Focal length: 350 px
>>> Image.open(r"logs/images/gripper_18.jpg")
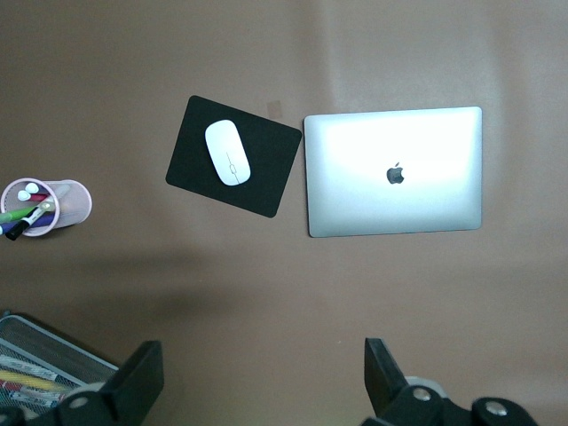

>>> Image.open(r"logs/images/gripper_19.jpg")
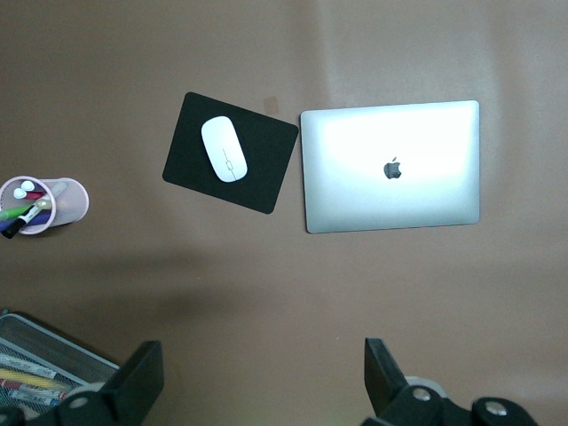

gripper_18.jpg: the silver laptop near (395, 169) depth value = 59 centimetres
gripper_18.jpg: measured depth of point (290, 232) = 61 centimetres
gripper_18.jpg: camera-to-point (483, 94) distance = 58 centimetres
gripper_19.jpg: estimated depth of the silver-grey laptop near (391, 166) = 59 centimetres
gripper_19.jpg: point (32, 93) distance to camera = 60 centimetres
